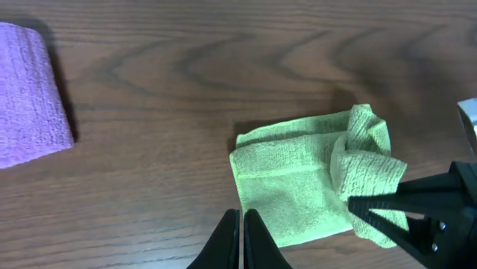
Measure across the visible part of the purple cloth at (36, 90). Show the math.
True size: about 12.8 cm
Edge pixels: (36, 32), (36, 158)
Size in pixels = 158 - 32 = 126 px
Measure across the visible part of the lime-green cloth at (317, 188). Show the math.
True size: about 15.9 cm
Edge pixels: (242, 206), (405, 168)
Size in pixels = sqrt((405 - 242)^2 + (206 - 168)^2) = 167 px
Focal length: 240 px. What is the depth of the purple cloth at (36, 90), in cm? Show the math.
Depth = focal length * true size / size in pixels = 240 * 12.8 / 126 = 24.4 cm
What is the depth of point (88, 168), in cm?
25.7
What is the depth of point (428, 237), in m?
0.19
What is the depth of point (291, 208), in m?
0.27
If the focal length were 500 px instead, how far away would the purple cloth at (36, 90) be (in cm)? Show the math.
Depth = focal length * true size / size in pixels = 500 * 12.8 / 126 = 50.8 cm
